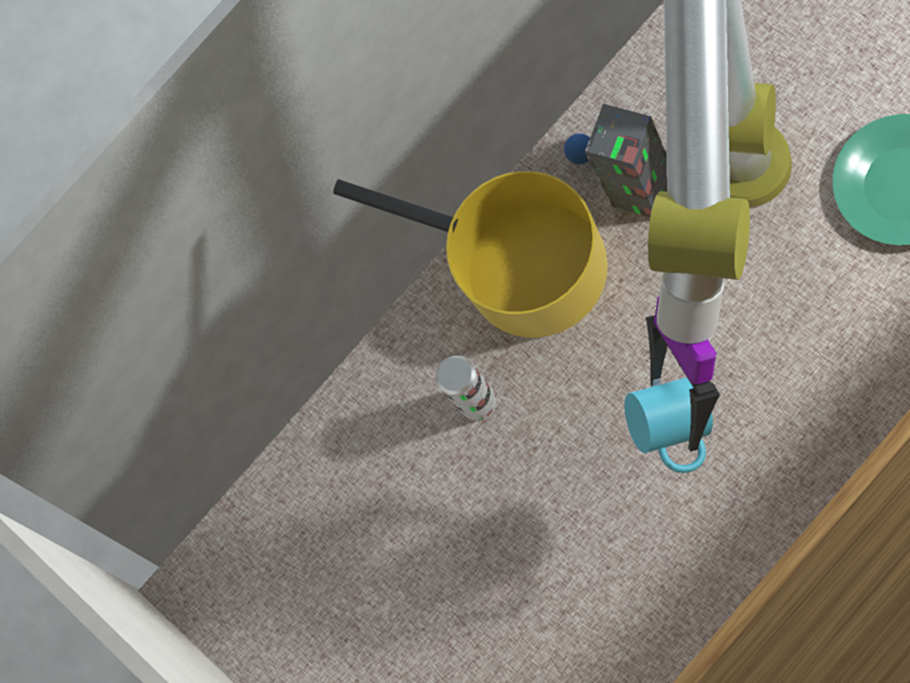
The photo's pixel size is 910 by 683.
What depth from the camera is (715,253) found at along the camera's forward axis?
2586mm

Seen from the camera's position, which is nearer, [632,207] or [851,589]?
[851,589]

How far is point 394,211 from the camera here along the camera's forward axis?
315.3 cm

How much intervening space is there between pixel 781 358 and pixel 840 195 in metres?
0.231

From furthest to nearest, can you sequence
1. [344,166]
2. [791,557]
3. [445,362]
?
[344,166], [445,362], [791,557]

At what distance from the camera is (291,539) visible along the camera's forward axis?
3184mm

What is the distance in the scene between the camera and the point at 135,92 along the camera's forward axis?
433.4 cm

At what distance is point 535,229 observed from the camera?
323.0 cm

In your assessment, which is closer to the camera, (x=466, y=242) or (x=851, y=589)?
(x=851, y=589)

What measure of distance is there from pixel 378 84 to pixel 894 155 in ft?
2.574

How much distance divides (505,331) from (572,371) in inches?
4.29

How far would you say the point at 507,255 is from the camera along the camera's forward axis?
3228 millimetres

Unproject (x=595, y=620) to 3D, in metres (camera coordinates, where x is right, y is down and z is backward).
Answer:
(0.182, 0.362, -3.054)

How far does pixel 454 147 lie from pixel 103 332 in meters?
0.747

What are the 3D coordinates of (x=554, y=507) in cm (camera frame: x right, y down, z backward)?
(13.1, 21.8, -311.2)

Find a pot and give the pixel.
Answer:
(516, 249)

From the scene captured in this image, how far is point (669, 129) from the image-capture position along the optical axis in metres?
2.616

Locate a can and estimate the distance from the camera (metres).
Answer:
(465,387), 3.048 metres

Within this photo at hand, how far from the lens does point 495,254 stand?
3.233 m
